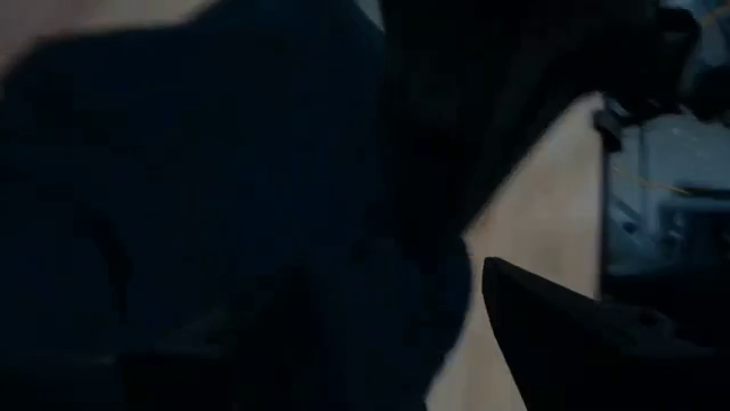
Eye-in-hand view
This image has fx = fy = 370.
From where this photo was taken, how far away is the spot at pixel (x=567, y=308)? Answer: 2.8 in
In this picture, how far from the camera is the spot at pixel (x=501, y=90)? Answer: 3.5 in
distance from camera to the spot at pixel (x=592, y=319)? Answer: 2.6 in
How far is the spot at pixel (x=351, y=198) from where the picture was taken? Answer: 9.7 in
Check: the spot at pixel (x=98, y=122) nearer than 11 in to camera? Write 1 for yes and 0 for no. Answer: 1
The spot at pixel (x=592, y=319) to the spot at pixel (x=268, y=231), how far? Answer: 7.2 in
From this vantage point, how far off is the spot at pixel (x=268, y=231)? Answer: 8.7 in
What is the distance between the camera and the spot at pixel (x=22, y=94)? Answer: 7.0 in
